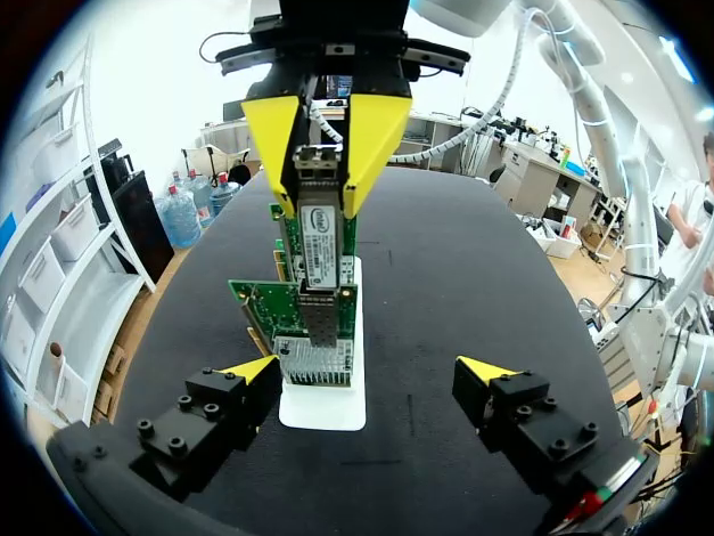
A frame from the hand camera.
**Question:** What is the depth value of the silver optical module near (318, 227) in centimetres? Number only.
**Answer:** 8.7

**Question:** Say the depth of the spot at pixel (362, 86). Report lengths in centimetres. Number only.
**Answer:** 9.0

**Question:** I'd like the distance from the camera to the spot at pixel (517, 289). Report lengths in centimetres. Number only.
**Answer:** 31.8

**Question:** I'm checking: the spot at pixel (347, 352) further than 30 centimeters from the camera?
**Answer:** No

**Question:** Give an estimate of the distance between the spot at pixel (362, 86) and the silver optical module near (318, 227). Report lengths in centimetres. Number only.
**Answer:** 7.4

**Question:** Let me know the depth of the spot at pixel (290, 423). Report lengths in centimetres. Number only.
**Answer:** 17.9

